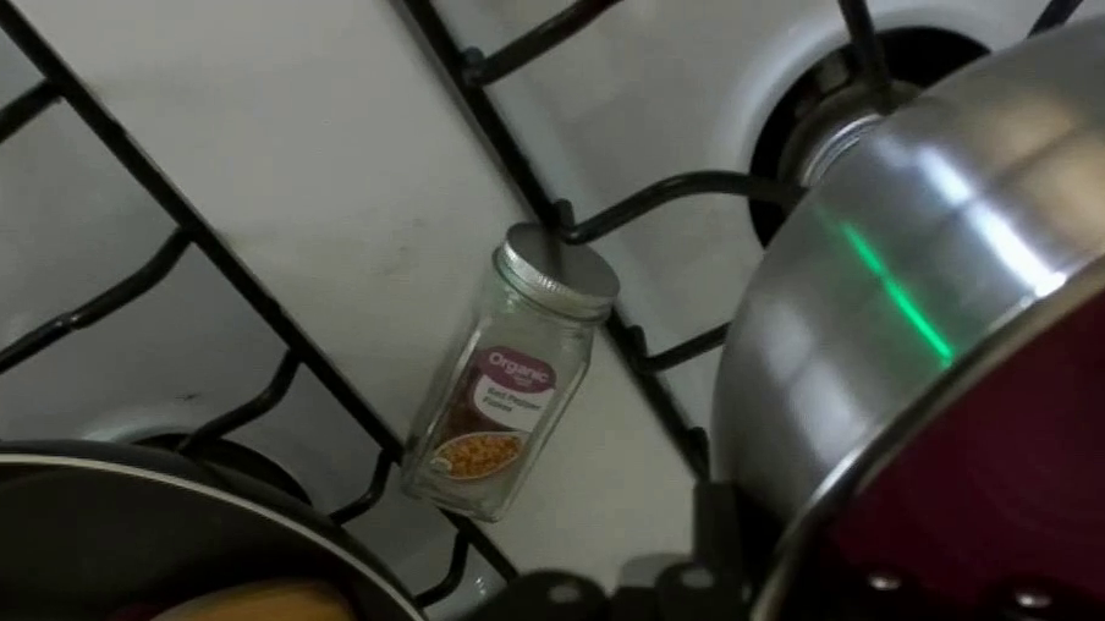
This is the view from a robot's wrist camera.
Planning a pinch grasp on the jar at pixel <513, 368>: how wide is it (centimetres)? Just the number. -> 4.4
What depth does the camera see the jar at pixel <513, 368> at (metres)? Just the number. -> 0.299
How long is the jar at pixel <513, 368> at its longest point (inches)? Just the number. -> 4.2
